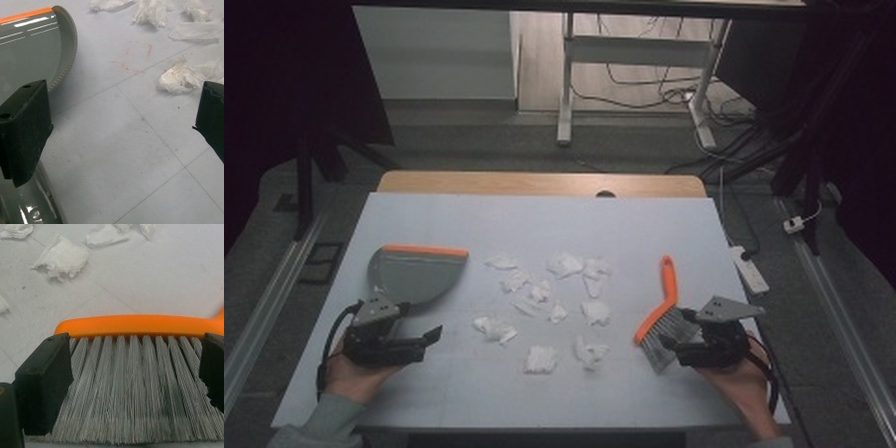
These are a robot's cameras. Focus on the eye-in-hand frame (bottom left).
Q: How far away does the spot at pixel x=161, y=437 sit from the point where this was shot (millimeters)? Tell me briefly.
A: In this image, the depth of the spot at pixel x=161, y=437 is roughly 94 millimeters.
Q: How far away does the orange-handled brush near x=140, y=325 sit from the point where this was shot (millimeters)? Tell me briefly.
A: In this image, the depth of the orange-handled brush near x=140, y=325 is roughly 142 millimeters.
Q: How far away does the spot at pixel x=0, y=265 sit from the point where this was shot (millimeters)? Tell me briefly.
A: In this image, the depth of the spot at pixel x=0, y=265 is roughly 200 millimeters.
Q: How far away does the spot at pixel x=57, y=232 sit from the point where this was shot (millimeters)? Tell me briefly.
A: In this image, the depth of the spot at pixel x=57, y=232 is roughly 228 millimeters.
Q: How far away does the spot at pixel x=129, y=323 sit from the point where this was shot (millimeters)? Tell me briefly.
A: In this image, the depth of the spot at pixel x=129, y=323 is roughly 143 millimeters.
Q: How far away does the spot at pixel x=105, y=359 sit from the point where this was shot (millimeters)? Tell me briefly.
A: In this image, the depth of the spot at pixel x=105, y=359 is roughly 121 millimeters.
